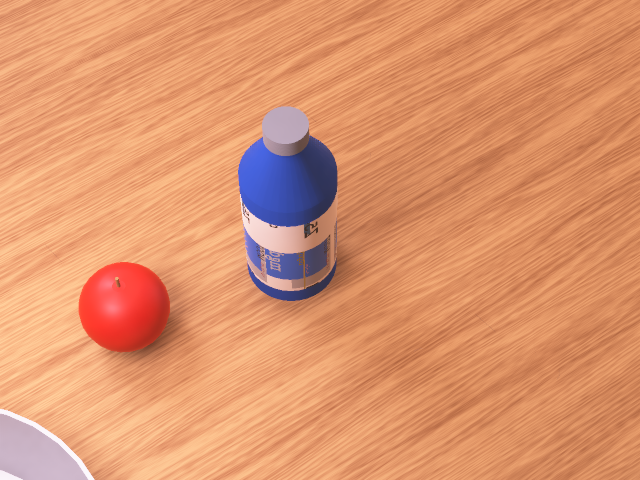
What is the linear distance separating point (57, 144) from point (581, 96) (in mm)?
422

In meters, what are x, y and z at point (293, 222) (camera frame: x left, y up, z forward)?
(0.018, 0.012, 0.860)

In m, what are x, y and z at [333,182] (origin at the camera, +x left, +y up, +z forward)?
(-0.009, 0.038, 0.860)

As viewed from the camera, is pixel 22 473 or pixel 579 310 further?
pixel 579 310

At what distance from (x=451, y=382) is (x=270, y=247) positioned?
16.0cm

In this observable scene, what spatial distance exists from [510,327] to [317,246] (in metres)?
0.156

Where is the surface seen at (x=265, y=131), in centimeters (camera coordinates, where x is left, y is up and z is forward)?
(3.5, 6.9, 82.1)

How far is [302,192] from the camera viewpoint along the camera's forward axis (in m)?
0.845

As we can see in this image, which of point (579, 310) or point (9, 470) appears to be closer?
point (9, 470)

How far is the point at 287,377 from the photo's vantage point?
3.005 ft

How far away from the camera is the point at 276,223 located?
86.2 centimetres

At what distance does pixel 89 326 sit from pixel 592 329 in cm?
35.8

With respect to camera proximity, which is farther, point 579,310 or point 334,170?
point 579,310

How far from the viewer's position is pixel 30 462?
2.830 feet

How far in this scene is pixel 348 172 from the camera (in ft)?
3.313

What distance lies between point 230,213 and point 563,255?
25.3 cm

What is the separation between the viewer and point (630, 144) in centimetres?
102.2

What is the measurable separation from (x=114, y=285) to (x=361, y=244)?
194mm

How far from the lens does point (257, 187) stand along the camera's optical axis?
84.9 centimetres

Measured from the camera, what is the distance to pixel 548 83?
3.463 ft

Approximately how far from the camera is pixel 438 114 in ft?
3.410
